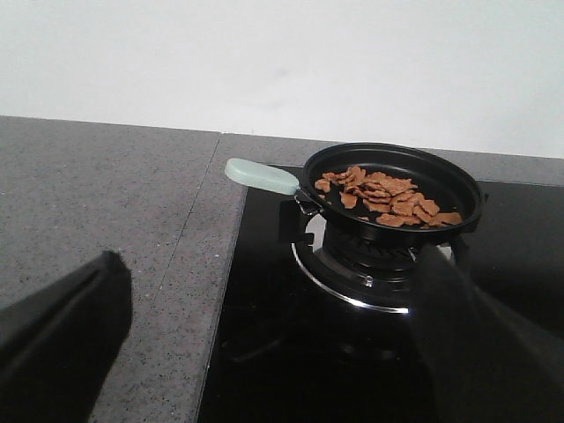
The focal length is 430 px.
Input: Figure out the length of the pale-green handle. Roughly is fine. Tell me briefly.
Output: Maybe 6cm.
Input: Say which is nearer to the lens: the black frying pan or the pale-green handle. Tell me briefly.
Output: Should be the pale-green handle.
Input: Estimate the distance that separates the pale-green handle @ 249,174 and the black frying pan @ 441,181. Roughly is fine. Answer in a sentence.
Output: It's about 22cm.
